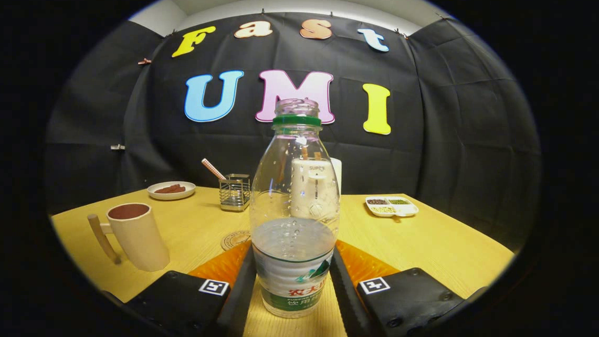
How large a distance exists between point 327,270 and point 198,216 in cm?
39.7

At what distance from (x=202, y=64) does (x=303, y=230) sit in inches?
41.23

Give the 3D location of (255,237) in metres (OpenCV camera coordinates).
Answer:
(-0.030, 0.054, 0.107)

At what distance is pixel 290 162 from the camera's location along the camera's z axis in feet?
0.33

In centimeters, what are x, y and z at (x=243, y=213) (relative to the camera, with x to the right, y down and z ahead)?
(-14.6, 13.7, 42.2)

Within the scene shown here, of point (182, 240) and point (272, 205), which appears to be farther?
point (182, 240)

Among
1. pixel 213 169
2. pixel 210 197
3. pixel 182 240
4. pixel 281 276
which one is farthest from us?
pixel 210 197

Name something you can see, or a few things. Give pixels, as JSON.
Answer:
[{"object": "yellow worktop", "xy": [452, 249]}]

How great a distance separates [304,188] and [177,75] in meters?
1.11

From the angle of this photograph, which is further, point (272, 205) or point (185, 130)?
point (185, 130)

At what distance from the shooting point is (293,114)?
0.10m

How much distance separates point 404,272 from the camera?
6.8cm

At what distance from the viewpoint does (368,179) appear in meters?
0.74

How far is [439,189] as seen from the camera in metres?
0.74

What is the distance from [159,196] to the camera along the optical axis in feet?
1.42

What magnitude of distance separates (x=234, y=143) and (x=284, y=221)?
0.69 metres

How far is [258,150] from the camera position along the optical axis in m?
0.71

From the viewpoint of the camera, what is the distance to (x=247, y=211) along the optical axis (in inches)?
17.51
